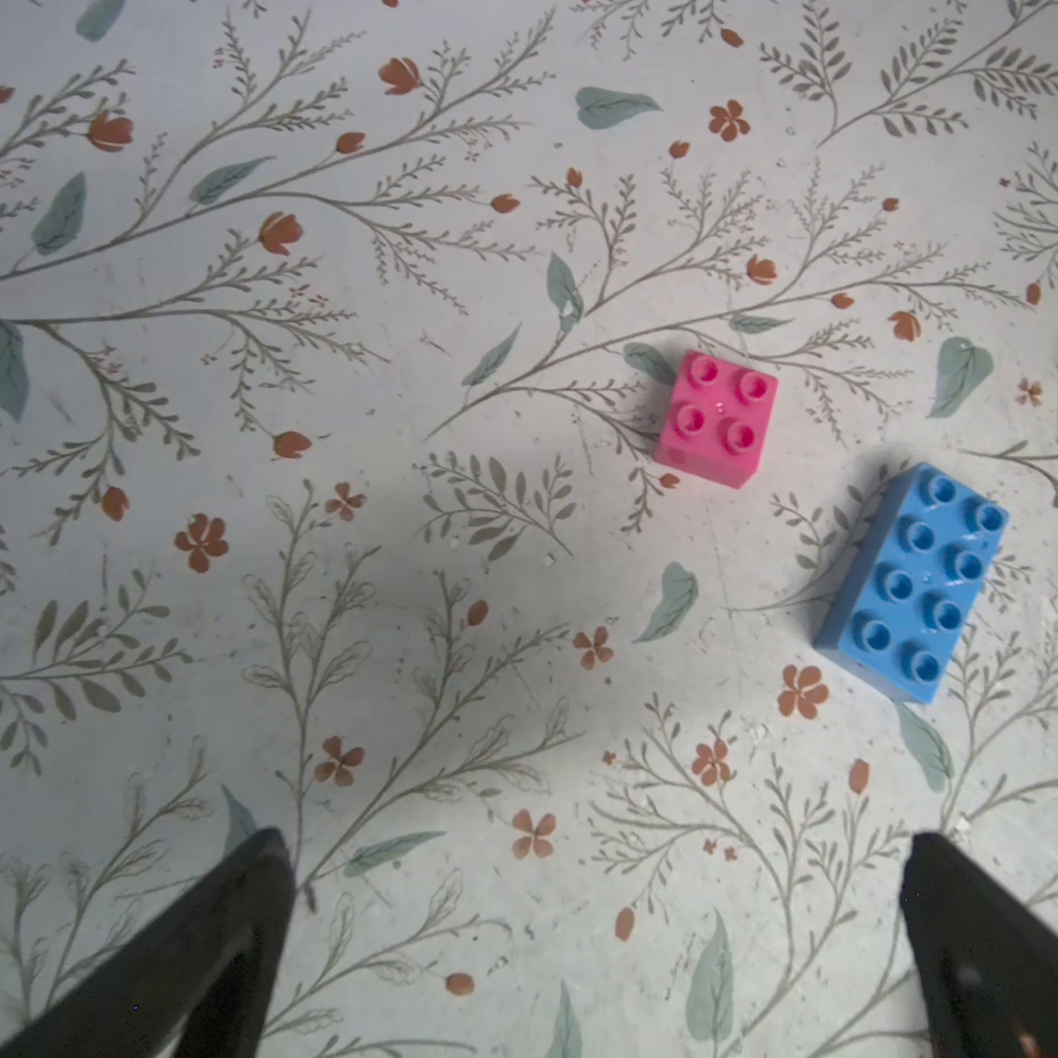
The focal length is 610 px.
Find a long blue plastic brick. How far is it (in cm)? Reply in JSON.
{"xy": [928, 548], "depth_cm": 18.2}
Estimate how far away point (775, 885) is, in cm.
18.3
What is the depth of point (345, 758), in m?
0.184
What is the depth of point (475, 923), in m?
0.177
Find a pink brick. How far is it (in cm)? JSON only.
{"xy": [725, 398], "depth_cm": 19.2}
